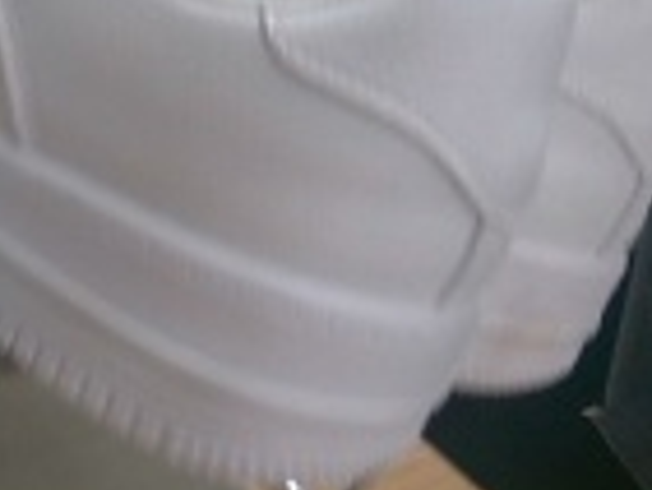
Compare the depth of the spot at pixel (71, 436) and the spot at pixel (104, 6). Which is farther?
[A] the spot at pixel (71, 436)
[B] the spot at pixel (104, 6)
[A] the spot at pixel (71, 436)
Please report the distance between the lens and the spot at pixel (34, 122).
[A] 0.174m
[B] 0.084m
[A] 0.174m
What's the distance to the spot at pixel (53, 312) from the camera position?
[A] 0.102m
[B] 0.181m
[B] 0.181m
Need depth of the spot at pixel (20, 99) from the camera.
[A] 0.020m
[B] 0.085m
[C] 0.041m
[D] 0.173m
[D] 0.173m
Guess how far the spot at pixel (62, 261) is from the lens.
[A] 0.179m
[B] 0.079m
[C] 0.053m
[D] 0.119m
[A] 0.179m
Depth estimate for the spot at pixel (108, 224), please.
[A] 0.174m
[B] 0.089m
[A] 0.174m
